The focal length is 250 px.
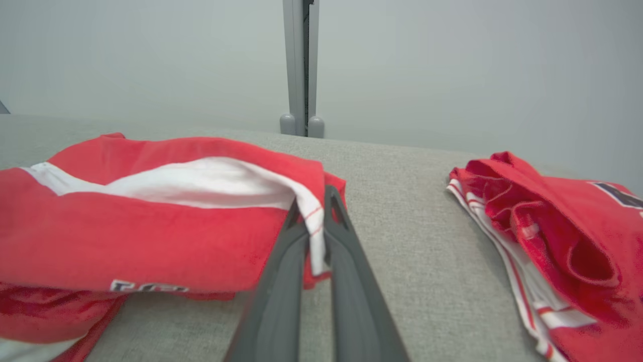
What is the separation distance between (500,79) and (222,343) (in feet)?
1.949

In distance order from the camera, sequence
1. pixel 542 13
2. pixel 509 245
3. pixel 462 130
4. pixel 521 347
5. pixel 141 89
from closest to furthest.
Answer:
pixel 521 347 < pixel 509 245 < pixel 542 13 < pixel 462 130 < pixel 141 89

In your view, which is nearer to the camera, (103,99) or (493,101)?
(493,101)

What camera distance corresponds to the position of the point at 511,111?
498 millimetres

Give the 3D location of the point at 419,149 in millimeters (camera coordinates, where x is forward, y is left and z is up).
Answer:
(309, -126, 36)

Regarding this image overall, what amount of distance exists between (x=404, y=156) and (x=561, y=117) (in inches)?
18.10

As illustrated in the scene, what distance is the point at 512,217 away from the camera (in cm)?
16.1

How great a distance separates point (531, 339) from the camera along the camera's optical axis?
142 millimetres

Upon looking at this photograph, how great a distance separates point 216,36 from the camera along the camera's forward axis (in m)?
0.495

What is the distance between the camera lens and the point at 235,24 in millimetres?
474

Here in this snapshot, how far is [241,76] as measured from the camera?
543 mm

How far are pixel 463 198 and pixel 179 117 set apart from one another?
677 mm

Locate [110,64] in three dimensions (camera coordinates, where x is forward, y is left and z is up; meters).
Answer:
(0.572, 0.506, 0.274)

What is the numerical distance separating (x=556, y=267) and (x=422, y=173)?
0.455ft

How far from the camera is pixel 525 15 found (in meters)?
0.391

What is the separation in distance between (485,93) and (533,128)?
14.7cm

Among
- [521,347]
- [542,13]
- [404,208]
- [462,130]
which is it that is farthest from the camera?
[462,130]

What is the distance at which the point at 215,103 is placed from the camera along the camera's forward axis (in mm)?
598

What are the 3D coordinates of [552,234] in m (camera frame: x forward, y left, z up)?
(0.151, -0.150, -0.037)

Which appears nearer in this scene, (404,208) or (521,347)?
(521,347)

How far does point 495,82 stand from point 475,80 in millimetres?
36

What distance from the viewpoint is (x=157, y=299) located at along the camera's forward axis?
0.150m
